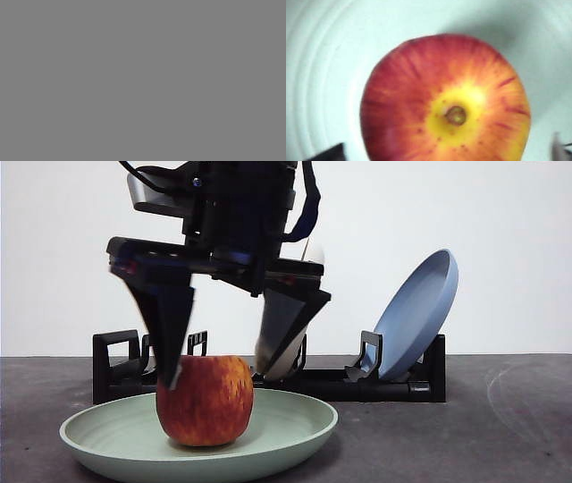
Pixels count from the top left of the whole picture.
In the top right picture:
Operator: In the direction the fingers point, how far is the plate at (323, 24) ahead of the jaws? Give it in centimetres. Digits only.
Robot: 5.1
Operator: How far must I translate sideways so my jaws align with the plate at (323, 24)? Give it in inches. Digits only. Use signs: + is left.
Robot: 2.5
